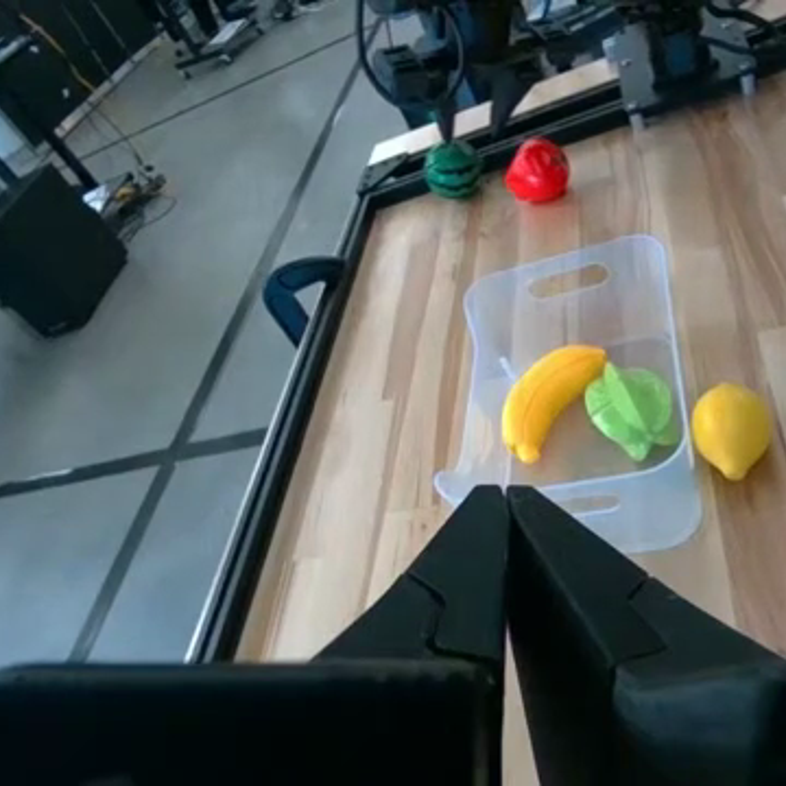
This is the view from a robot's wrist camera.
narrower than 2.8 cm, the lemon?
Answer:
No
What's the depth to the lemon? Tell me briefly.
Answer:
39.7 cm.
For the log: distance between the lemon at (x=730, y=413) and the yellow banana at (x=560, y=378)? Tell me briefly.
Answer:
They're about 11.2 cm apart.
